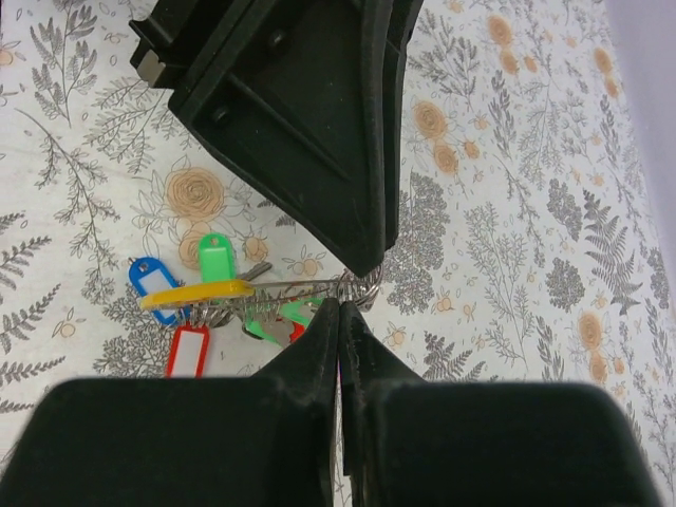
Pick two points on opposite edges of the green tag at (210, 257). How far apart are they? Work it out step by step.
Real size ≈ 2.2 cm
Endpoints: (199, 260), (232, 254)
Apparent size = √((232 − 199)² + (260 − 254)²) = 34 px
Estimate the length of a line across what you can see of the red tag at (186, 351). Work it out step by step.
Real size ≈ 2.1 cm
Endpoints: (172, 348), (205, 355)
Apparent size = √((205 − 172)² + (355 − 348)²) = 34 px
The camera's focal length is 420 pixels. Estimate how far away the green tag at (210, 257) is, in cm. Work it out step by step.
Distance = focal length × real size / apparent size = 420 × 2.2 / 34 = 27.2 cm
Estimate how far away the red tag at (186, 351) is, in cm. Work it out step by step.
Distance = focal length × real size / apparent size = 420 × 2.1 / 34 = 25.9 cm
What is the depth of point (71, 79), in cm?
26.7
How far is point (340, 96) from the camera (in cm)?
12.4
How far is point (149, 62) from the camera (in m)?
0.116
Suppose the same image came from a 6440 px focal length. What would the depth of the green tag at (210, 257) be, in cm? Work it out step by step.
Distance = focal length × real size / apparent size = 6440 × 2.2 / 34 = 416.7 cm
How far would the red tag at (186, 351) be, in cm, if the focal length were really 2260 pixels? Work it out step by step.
Distance = focal length × real size / apparent size = 2260 × 2.1 / 34 = 139.6 cm
